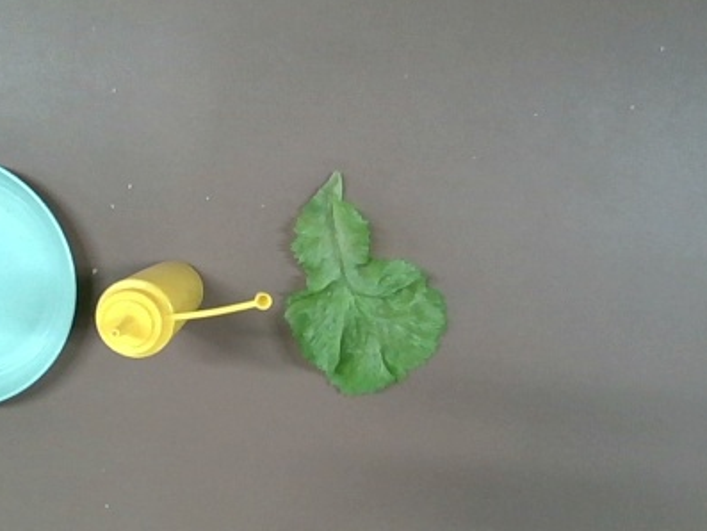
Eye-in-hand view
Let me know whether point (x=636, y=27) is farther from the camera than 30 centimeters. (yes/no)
yes
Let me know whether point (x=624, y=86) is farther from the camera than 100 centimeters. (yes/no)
no
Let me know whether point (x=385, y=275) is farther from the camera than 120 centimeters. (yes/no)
no
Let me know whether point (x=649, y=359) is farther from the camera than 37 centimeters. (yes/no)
yes
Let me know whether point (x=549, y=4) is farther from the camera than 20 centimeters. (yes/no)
yes
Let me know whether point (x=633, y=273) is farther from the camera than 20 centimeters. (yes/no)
yes
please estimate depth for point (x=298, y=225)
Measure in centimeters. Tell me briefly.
Maybe 53.0 centimeters.
